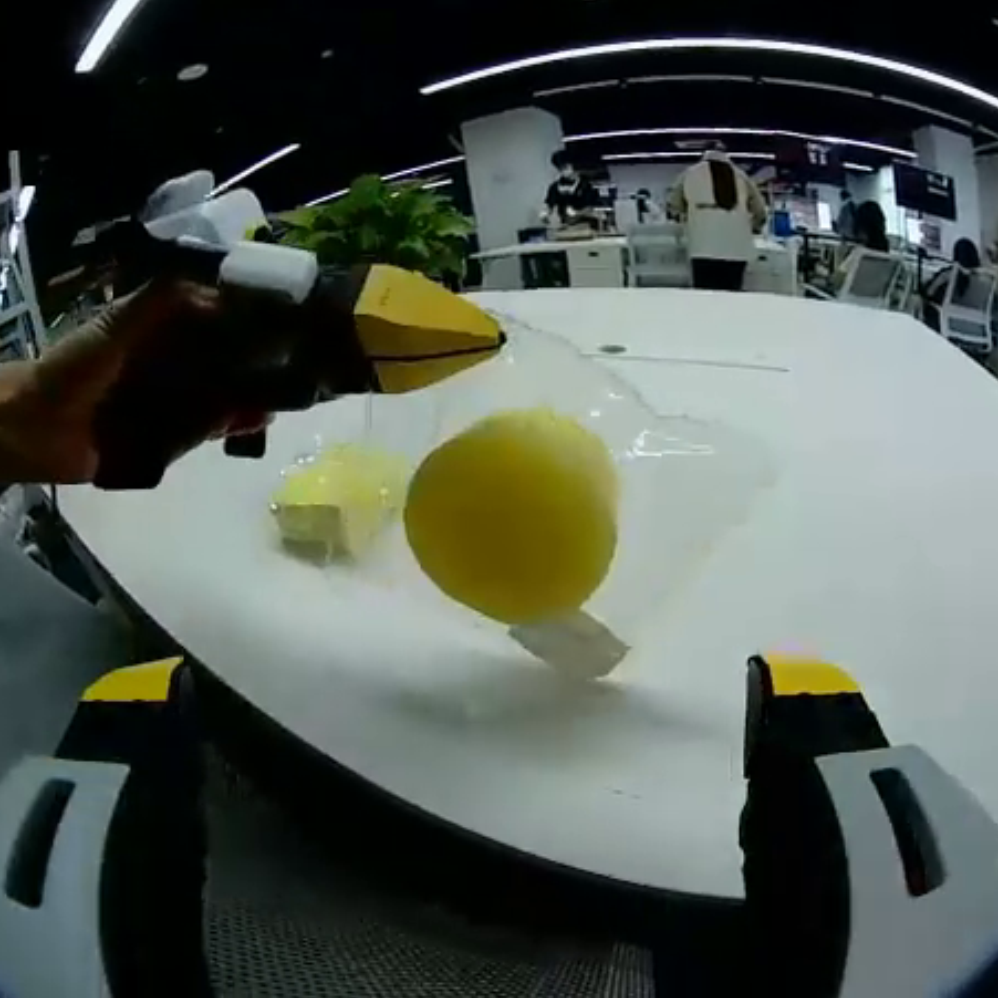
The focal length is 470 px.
the yellow ball est. width = 2.9 inches
more distant of the small block / the yellow ball = The small block
distance between the yellow ball at pixel (512, 512) and the small block at pixel (333, 505) = 7.4 inches
